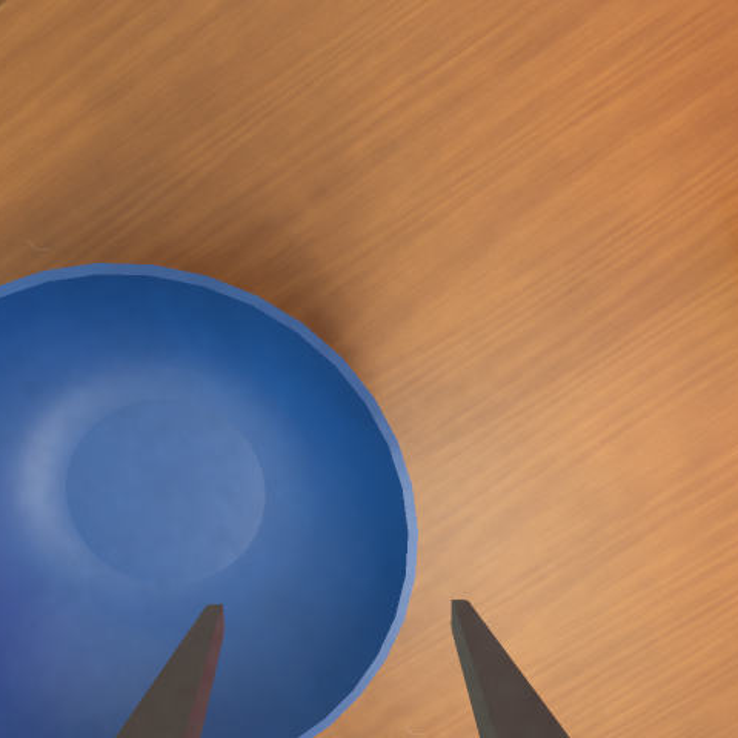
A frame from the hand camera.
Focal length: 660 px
Up-down offset from the TCP line to the point at <145, 674>, per the wrist camera? A rough figure will do. Write numbers in words.

Seven centimetres down.

After going 5.7 centimetres forward, am I still short of the bowl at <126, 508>? True or false?

True.

Is the bowl rightward of where the gripper currently is? True or false?

False.

Across and up/down, how far is the point at <657, 638> from where the TCP is pointing? A rough figure will do. Write numbers in words.

Thirteen centimetres to the right, eight centimetres down.

Please report the distance between the fingertips and the point at <425, 609>. A rough figure will do. Write numbers in words.

Eleven centimetres.

How far is it, along the gripper's heading, from the fingertips to the point at <657, 638>? A rough figure will do. Write numbers in words.

Nine centimetres.

In the approach direction, what's the distance between the fingertips and the point at <145, 674>? A rough figure will do. Write numbers in words.

Seven centimetres.

